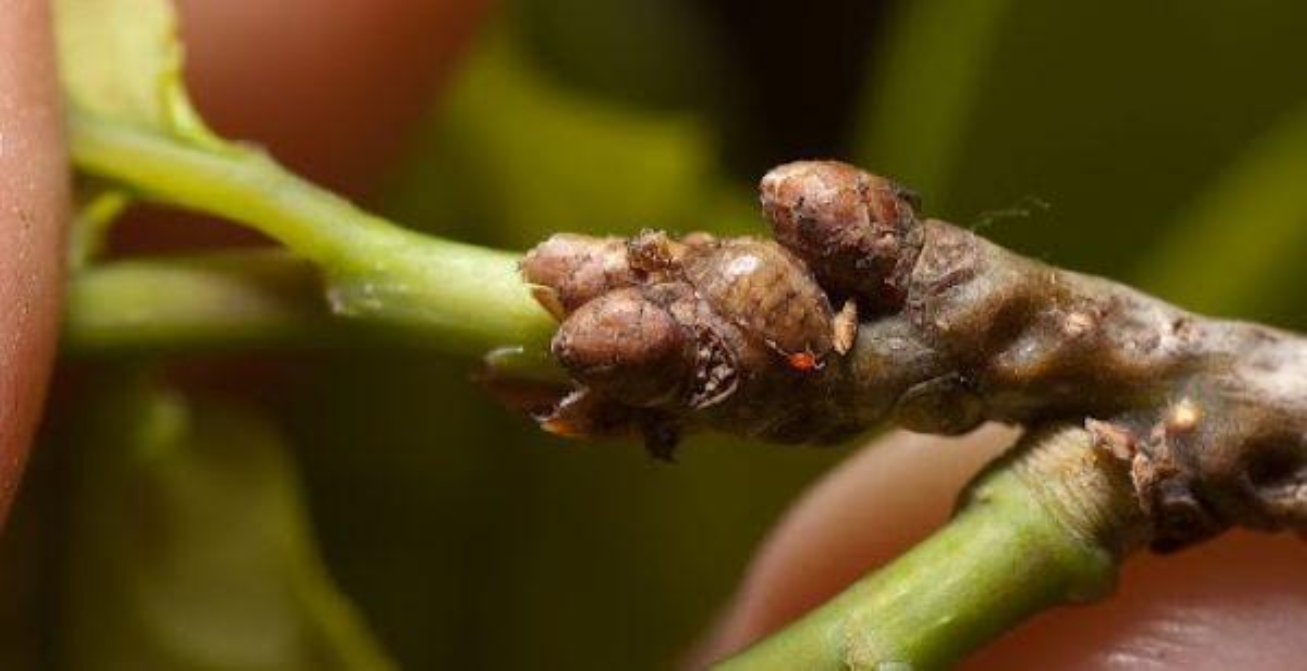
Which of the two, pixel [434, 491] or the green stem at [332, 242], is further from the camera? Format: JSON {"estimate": "pixel [434, 491]"}
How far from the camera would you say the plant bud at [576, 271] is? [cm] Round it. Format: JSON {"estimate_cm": 8}
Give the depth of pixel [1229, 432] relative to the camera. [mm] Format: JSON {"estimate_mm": 79}
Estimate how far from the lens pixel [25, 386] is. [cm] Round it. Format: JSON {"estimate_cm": 8}
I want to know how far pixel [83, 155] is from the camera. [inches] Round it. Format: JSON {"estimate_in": 3}
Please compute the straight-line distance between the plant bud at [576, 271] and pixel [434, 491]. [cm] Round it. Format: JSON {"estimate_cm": 4}
